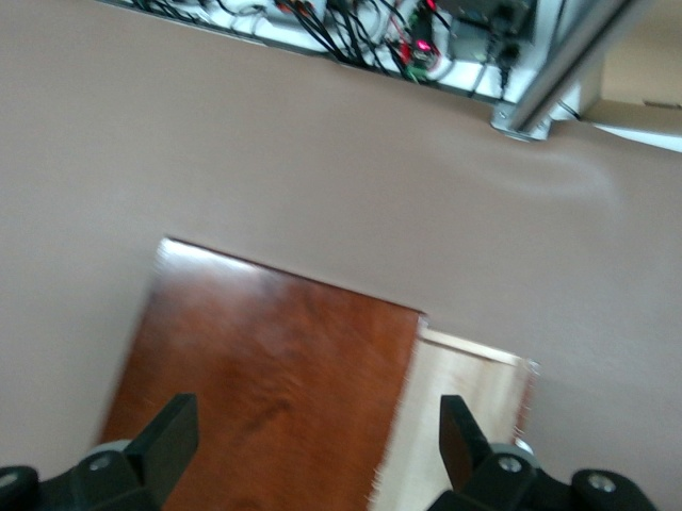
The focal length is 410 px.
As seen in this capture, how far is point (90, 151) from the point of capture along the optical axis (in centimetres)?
64.1

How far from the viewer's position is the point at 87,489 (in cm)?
9.9

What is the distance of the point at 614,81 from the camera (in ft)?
1.797

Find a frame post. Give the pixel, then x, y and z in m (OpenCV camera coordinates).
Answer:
(554, 75), at (0.236, -0.208, 0.459)

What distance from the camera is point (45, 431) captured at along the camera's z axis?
1.912 feet

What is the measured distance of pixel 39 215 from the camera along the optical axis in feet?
2.068

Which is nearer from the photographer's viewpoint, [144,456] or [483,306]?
[144,456]

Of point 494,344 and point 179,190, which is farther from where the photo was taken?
point 179,190

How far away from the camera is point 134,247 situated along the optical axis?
0.616 m

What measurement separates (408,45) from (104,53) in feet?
1.605

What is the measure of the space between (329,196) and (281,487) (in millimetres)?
389

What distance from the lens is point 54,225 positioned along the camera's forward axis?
24.68 inches

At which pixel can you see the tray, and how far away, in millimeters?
[277, 389], 369 millimeters

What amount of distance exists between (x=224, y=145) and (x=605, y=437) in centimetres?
68.1

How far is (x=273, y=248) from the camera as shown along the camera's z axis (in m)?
0.605

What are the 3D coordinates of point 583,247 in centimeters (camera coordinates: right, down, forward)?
(34.1, -1.8, 58.5)

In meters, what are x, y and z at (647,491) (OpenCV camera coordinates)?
(0.397, 0.303, 0.538)

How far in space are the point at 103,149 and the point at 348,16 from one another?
1.421 ft
